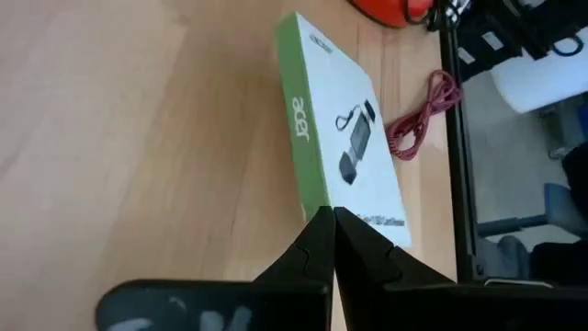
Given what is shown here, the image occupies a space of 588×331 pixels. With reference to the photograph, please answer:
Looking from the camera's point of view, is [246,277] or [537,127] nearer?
[246,277]

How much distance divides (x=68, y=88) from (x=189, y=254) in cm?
8.2

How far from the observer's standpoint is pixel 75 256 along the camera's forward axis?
0.343ft

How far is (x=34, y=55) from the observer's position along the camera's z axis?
0.373 feet

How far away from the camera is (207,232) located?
0.13m

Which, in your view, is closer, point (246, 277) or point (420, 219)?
point (246, 277)

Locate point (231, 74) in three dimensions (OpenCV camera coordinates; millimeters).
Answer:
(-36, -52, 162)

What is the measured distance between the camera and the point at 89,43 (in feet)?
0.41

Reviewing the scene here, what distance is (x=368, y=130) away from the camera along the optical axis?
0.16m

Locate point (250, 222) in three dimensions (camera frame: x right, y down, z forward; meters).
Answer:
(-0.023, 0.026, 0.146)

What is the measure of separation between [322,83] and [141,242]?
10.3 centimetres

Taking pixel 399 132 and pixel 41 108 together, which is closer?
pixel 41 108

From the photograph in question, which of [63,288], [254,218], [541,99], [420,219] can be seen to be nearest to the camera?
[63,288]

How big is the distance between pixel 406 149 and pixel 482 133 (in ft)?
8.54

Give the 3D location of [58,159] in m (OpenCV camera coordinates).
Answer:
(-0.089, -0.003, 0.109)

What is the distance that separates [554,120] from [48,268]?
4213mm

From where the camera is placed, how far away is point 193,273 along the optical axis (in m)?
0.12

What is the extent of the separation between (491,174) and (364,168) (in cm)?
258.7

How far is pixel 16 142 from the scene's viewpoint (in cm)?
10.4

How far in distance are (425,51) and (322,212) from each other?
275 mm

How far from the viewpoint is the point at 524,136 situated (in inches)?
114.88

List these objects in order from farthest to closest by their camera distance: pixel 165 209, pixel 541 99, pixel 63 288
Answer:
pixel 541 99 → pixel 165 209 → pixel 63 288

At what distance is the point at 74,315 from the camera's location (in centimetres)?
10.0
